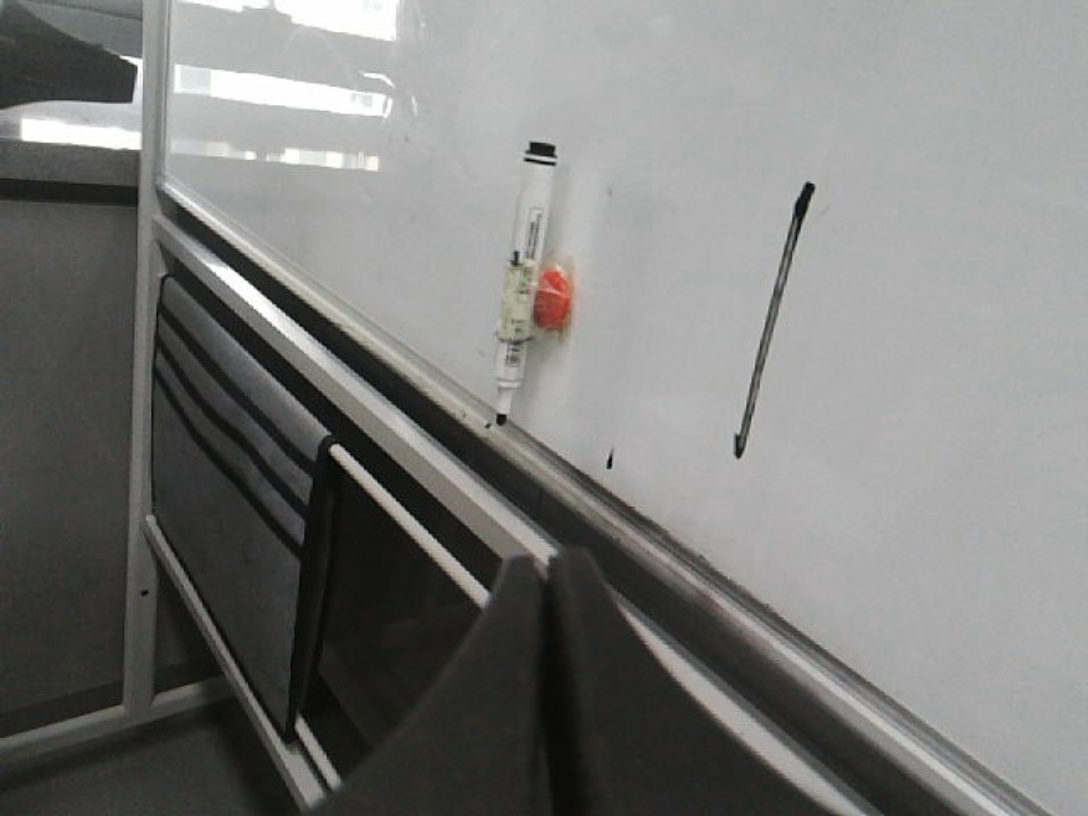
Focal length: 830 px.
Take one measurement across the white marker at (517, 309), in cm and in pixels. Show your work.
Physical size ≈ 14.4 cm
Endpoints: (500, 424), (542, 143)
Size in pixels = √((542 - 500)² + (424 - 143)²) = 284 px
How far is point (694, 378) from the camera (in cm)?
33.7
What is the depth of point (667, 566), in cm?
35.4
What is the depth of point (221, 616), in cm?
80.3
